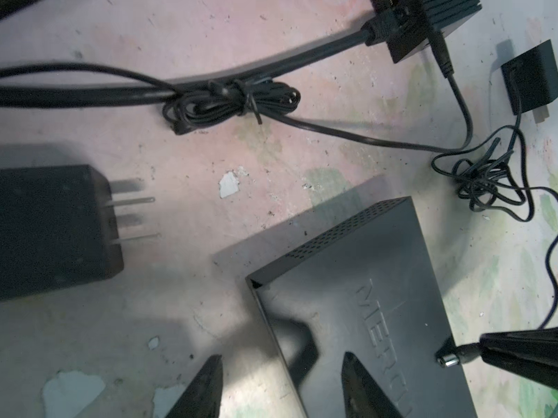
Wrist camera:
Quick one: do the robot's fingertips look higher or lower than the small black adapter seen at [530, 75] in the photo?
The robot's fingertips are lower in the photo.
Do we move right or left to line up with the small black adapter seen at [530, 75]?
I'd say right.
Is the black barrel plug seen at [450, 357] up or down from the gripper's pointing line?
Go down.
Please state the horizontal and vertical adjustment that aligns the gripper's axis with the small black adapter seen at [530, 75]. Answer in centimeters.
You'd move 23 cm right and 11 cm up.
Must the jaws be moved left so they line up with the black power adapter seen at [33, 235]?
yes
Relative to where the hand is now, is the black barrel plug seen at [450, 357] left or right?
The black barrel plug seen at [450, 357]? right.
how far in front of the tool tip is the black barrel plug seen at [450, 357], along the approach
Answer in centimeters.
Around 3 cm to go.
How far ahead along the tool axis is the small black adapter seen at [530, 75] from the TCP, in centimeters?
It's 19 cm.
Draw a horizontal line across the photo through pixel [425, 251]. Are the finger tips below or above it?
The finger tips appear below pixel [425, 251] in the photo.
